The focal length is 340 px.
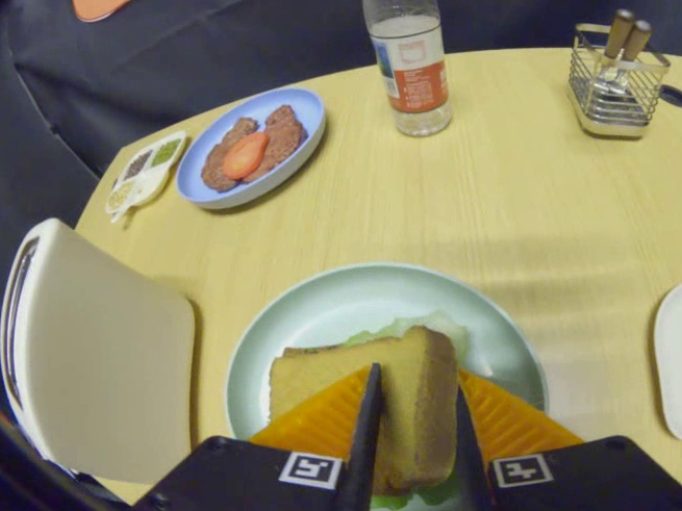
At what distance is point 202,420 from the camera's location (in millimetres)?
249

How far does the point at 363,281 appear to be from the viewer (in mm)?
232

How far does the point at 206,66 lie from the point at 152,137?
19.6 centimetres

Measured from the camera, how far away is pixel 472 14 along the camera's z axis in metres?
0.401

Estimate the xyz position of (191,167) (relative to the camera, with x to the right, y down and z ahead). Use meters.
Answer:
(-0.207, -0.125, 0.400)

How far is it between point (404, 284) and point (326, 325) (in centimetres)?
6.5

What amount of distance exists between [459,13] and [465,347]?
59.9cm

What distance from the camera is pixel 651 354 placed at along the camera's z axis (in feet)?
0.479

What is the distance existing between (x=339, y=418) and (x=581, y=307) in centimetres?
18.6

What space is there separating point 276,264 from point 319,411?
0.668ft

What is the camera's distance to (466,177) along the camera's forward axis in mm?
273

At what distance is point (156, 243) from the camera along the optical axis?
389 mm

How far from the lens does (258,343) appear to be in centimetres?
23.6

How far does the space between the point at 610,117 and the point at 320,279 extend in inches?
12.38

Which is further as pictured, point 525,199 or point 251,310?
point 251,310

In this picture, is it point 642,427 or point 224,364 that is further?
point 224,364

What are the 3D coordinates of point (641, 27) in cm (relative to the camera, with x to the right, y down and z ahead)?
(18.1, -17.0, 9.3)

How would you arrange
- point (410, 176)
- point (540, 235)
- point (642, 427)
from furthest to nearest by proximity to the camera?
point (410, 176)
point (540, 235)
point (642, 427)

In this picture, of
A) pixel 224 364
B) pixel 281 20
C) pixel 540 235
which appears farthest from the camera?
pixel 281 20

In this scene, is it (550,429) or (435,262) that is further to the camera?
(435,262)

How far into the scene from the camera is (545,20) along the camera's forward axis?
0.369 m

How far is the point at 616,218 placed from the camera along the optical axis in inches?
7.88

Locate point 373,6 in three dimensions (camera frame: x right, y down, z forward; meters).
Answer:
(0.010, -0.229, 0.198)
